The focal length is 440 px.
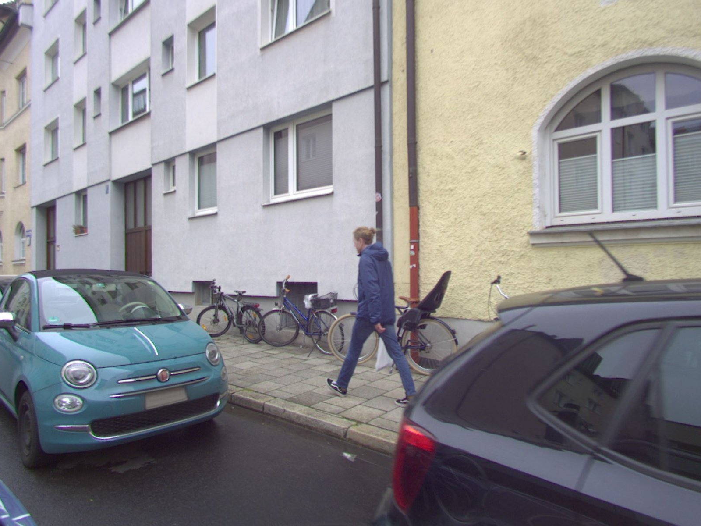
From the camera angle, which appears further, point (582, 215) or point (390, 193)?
point (390, 193)

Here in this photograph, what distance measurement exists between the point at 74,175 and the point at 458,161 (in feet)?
43.8

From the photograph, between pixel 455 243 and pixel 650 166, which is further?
pixel 455 243

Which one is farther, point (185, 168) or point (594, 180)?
point (185, 168)

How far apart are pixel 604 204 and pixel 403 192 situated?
7.86 ft

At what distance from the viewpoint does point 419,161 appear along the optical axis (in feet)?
19.4

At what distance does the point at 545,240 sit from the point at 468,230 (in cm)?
90

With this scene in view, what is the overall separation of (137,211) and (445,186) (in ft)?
31.9

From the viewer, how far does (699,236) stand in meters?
4.09

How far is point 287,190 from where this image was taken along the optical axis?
7841 mm

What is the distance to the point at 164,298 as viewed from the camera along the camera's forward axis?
4564 mm

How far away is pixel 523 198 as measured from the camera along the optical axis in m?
5.05

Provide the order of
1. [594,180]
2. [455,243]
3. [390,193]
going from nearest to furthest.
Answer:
[594,180] < [455,243] < [390,193]

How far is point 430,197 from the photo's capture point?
5803mm

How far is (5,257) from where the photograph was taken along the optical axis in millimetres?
19840

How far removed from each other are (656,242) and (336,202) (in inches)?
159

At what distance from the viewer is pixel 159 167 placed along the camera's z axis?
10.3m

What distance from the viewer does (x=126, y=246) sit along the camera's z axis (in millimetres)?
12461

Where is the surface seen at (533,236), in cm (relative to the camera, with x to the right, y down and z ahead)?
(204, -28, 497)

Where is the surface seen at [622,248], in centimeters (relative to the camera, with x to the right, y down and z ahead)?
(271, -14, 448)

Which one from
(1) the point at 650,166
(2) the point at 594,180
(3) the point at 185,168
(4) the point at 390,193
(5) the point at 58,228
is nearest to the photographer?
(1) the point at 650,166

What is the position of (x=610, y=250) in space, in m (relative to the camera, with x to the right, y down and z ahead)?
(2.64, -0.12, 4.54)

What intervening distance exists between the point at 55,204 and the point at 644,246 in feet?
58.9
